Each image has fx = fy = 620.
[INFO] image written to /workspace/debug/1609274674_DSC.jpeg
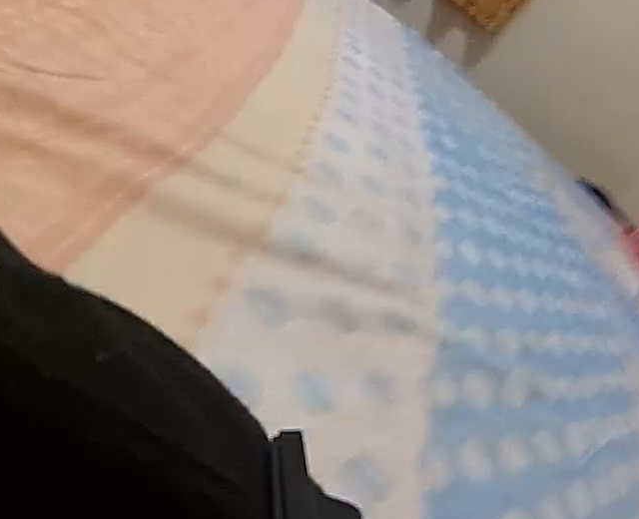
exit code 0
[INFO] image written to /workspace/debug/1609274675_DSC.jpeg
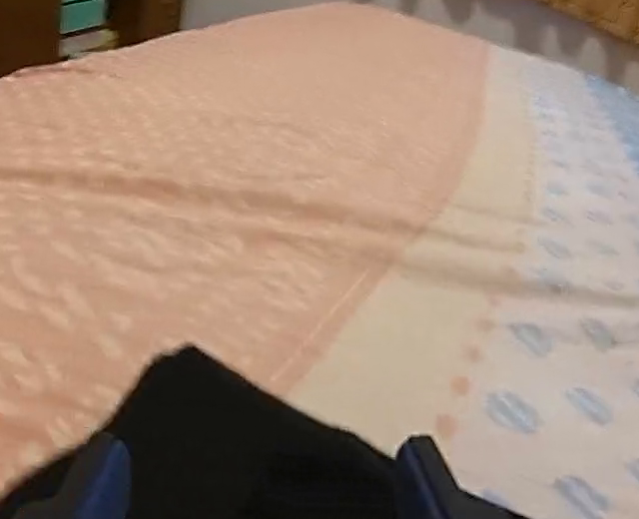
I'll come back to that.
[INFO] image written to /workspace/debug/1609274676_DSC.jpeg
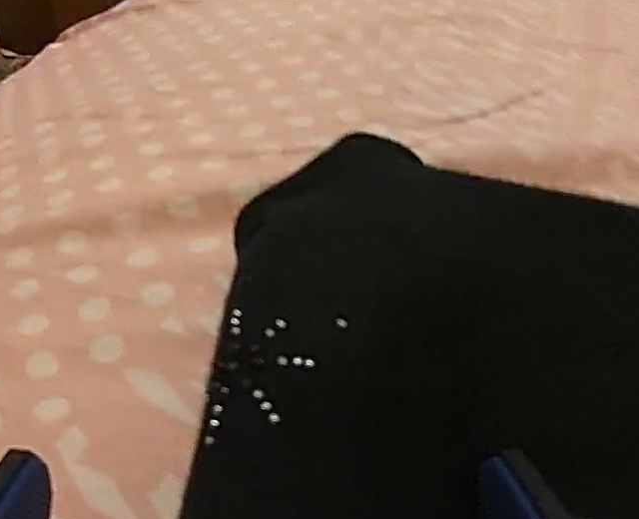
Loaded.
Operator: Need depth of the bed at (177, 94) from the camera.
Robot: 253 millimetres
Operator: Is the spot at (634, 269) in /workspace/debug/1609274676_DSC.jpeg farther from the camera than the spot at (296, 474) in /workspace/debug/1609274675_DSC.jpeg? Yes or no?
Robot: No
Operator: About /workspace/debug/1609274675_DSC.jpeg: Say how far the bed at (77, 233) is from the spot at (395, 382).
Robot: 181 millimetres
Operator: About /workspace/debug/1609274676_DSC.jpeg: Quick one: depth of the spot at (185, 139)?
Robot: 223 millimetres
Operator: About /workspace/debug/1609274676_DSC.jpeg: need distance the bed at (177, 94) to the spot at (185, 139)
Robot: 42 millimetres
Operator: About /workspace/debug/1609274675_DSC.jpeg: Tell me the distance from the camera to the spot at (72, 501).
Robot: 86 millimetres
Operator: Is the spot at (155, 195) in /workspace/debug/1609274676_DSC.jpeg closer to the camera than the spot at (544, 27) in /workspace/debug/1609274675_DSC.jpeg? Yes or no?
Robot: Yes
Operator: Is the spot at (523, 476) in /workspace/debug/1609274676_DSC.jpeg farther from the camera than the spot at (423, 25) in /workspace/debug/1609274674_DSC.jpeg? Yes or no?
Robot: No
